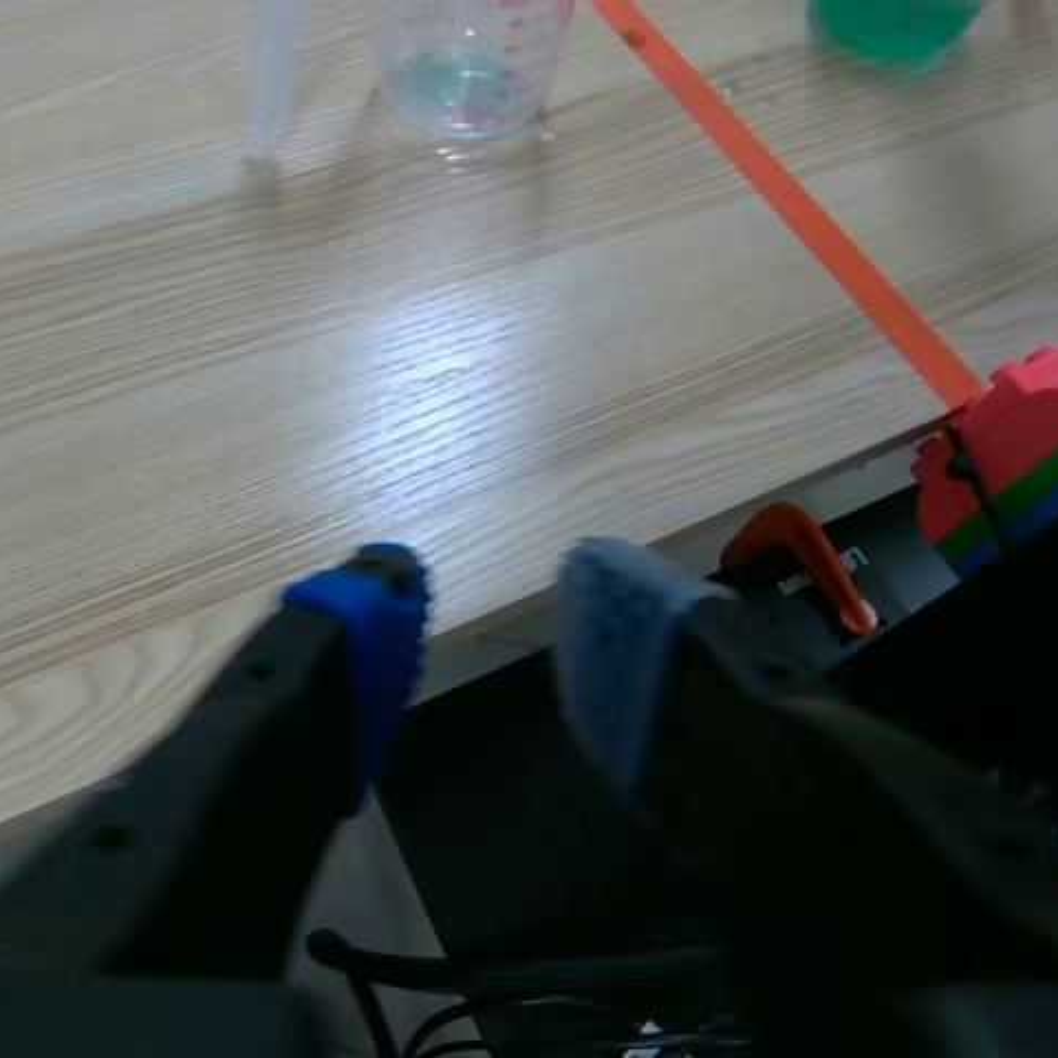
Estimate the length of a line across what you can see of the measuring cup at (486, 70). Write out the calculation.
True size ~ 7.0 cm
Endpoints: (380, 70), (554, 70)
Size in pixels = 554 - 380 = 174 px
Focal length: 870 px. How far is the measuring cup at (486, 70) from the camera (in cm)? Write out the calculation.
Distance = focal length * true size / size in pixels = 870 * 7.0 / 174 = 35.0 cm
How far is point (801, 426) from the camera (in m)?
0.308
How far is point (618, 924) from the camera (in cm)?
43.9
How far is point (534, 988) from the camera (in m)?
0.402
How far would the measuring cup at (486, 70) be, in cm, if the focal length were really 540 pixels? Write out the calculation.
Distance = focal length * true size / size in pixels = 540 * 7.0 / 174 = 21.7 cm
